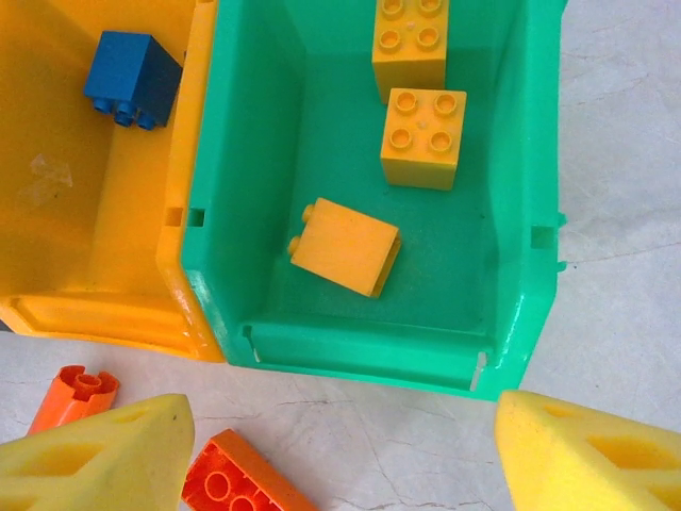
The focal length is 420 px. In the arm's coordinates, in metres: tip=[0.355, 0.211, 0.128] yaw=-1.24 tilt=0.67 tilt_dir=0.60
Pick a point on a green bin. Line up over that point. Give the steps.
Green bin: at (362, 357)
Where the gripper would land: (383, 378)
Error right in the picture: about -0.008 m
Error up in the picture: about 0.009 m
Picture right, in the arm's axes = (cos(yaw), sin(yaw)) = (cos(-1.24), sin(-1.24)) = (0.325, -0.946)
Picture up, in the arm's axes = (-sin(yaw), cos(yaw)) = (0.946, 0.325)
Move = error right * picture right + error up * picture up = -0.008 * (0.325, -0.946) + 0.009 * (0.946, 0.325) = (0.006, 0.010) m
Goal = tip + move = (0.355, 0.211) + (0.006, 0.010) = (0.361, 0.221) m
Distance to move = sqrt(0.006^2 + 0.010^2) = 0.012 m
Lined up to begin with (within 0.02 m)? 0.012 < 0.02, so yes
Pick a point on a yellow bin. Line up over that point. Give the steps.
Yellow bin: at (106, 309)
Where the gripper would land: (383, 378)
Error right in the picture: about -0.124 m
Error up in the picture: about 0.030 m
Picture right, in the arm's axes = (cos(yaw), sin(yaw)) = (cos(-1.24), sin(-1.24)) = (0.325, -0.946)
Picture up, in the arm's axes = (-sin(yaw), cos(yaw)) = (0.946, 0.325)
Move = error right * picture right + error up * picture up = -0.124 * (0.325, -0.946) + 0.030 * (0.946, 0.325) = (-0.012, 0.127) m
Goal = tip + move = (0.355, 0.211) + (-0.012, 0.127) = (0.343, 0.338) m
Distance to move = sqrt((-0.012)^2 + 0.127^2) = 0.128 m
Lined up to begin with (within 0.02 m)? 0.128 >= 0.02, so no
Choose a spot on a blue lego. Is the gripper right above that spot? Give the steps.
Blue lego: at (133, 77)
Where the gripper would land: (383, 378)
Error right in the picture: about -0.125 m
Error up in the picture: about 0.152 m
Picture right, in the arm's axes = (cos(yaw), sin(yaw)) = (cos(-1.24), sin(-1.24)) = (0.325, -0.946)
Picture up, in the arm's axes = (-sin(yaw), cos(yaw)) = (0.946, 0.325)
Move = error right * picture right + error up * picture up = -0.125 * (0.325, -0.946) + 0.152 * (0.946, 0.325) = (0.103, 0.168) m
Goal = tip + move = (0.355, 0.211) + (0.103, 0.168) = (0.458, 0.379) m
Distance to move = sqrt(0.103^2 + 0.168^2) = 0.197 m
Lined up (within 0.02 m)? 0.197 >= 0.02, so no
